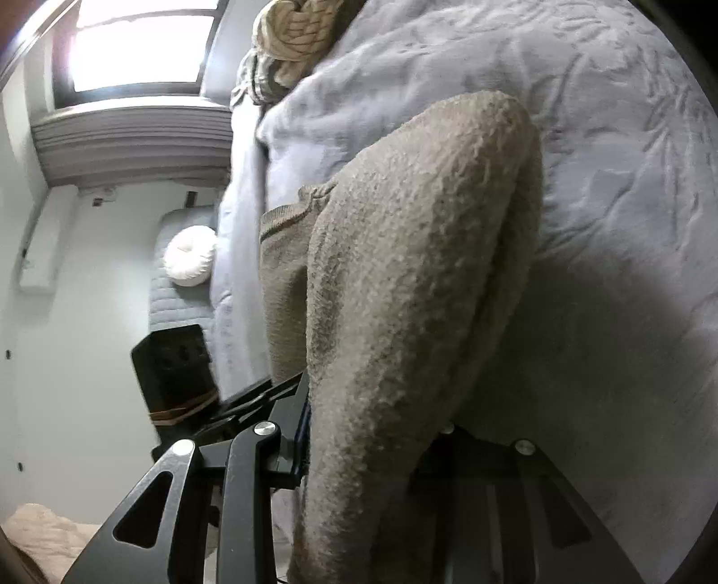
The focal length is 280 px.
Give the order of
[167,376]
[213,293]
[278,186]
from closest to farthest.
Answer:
[167,376], [278,186], [213,293]

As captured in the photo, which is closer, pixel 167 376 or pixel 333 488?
pixel 333 488

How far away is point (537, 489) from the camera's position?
5.1cm

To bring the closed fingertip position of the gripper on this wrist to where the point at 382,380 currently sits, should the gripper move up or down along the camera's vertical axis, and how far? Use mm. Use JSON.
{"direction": "up", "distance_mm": 19}

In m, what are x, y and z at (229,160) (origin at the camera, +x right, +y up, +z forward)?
(-0.892, 1.063, 1.673)

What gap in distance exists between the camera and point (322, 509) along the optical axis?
0.067 m

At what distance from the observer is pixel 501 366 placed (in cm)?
10.2

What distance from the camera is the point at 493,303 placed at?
6.1 centimetres

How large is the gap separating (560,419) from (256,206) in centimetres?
57.7

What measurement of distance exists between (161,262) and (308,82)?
5.115 feet

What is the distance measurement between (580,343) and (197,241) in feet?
5.224

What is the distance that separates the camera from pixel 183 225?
56.89 inches

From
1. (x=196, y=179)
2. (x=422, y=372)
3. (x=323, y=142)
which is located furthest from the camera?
(x=196, y=179)

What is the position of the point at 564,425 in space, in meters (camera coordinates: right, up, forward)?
(0.081, -0.045, 0.073)

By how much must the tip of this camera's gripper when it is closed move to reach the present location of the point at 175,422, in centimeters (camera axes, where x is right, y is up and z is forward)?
(-13.8, -5.4, 3.8)

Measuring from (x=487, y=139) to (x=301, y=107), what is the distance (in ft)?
0.944

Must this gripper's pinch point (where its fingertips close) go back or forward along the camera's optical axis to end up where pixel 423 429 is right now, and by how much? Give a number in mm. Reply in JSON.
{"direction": "back", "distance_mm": 66}

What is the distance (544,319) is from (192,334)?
0.904 ft

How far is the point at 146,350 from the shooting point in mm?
168

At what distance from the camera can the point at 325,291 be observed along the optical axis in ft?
0.292

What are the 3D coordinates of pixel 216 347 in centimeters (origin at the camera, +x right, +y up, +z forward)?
(-64.0, -19.6, 118.3)

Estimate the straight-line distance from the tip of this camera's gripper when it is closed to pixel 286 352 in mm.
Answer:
67

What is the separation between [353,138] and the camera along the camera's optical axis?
0.188 meters

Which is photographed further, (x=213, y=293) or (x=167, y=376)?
(x=213, y=293)

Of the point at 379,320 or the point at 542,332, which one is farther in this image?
the point at 542,332

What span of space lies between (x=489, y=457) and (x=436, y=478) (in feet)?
0.060

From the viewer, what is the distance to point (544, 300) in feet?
0.279
